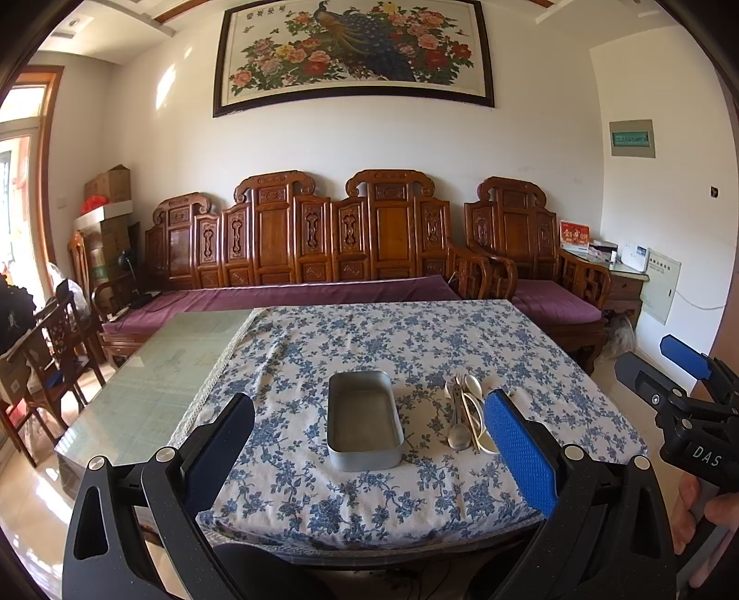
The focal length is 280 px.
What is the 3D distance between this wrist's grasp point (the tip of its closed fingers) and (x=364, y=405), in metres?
0.46

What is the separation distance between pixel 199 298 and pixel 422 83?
187.4 cm

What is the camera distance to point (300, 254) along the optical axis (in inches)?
63.80

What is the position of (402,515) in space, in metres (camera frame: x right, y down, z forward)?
(0.048, 0.293, 0.335)

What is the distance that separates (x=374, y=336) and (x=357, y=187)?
109.5 centimetres

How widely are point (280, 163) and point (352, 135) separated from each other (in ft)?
1.55

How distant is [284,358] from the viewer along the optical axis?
720mm

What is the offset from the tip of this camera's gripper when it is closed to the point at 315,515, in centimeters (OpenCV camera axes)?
(-7.9, 26.1, 20.4)

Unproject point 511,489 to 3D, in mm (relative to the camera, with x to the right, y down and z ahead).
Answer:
(229, 282, 350)

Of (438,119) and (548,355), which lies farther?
(438,119)

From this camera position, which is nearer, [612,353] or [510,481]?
[510,481]

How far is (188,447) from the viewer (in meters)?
0.07

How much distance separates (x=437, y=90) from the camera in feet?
4.30

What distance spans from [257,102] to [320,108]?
0.42 metres

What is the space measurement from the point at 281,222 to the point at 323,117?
70.7 centimetres

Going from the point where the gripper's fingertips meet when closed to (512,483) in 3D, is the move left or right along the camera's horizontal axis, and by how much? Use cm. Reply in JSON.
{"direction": "right", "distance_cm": 23.4}

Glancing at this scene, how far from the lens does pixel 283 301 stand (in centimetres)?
139.0

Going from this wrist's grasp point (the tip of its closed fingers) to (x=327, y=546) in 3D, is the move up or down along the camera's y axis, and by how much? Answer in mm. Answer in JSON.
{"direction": "down", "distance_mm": 312}

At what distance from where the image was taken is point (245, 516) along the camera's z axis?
1.040 feet

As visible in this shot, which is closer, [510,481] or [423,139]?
[510,481]

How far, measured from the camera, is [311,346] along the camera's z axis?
77.5cm

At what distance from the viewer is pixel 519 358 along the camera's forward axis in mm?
686

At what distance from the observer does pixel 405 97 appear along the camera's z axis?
135.4cm

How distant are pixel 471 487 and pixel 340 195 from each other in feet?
5.29

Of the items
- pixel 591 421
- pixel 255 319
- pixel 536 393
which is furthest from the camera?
pixel 255 319

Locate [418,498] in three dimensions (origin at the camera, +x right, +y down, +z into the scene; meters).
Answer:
(0.075, 0.280, 0.361)

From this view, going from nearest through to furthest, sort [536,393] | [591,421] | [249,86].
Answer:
1. [591,421]
2. [536,393]
3. [249,86]
